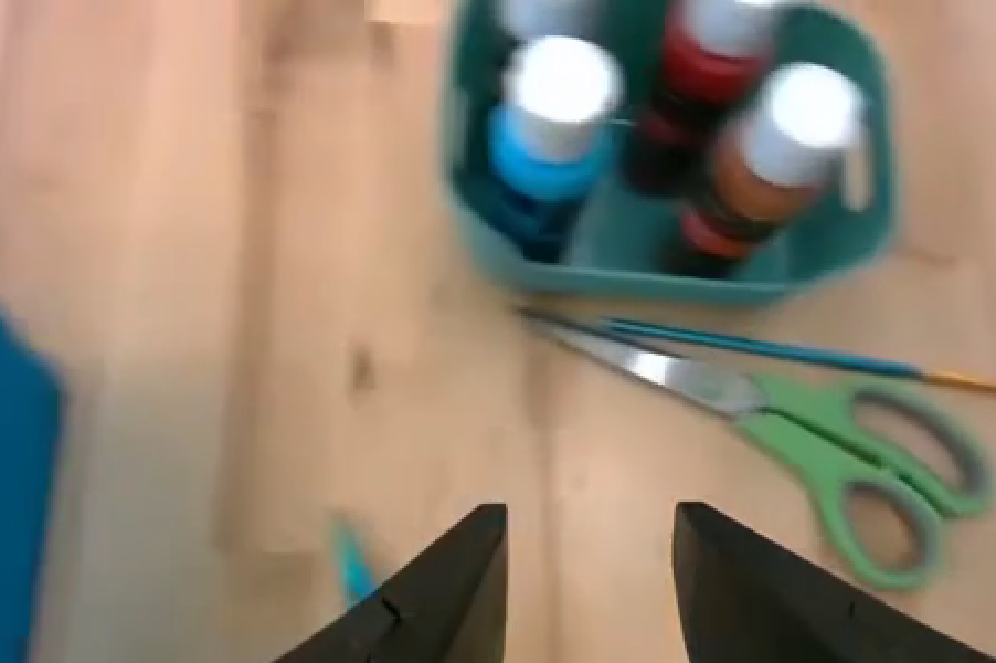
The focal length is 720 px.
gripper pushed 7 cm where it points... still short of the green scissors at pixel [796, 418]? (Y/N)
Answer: Y
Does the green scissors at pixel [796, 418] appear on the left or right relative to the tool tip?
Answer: right
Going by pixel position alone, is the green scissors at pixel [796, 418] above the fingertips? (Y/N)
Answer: Y
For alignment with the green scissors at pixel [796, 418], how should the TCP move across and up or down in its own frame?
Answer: 9.2 cm to the right and 4.4 cm down
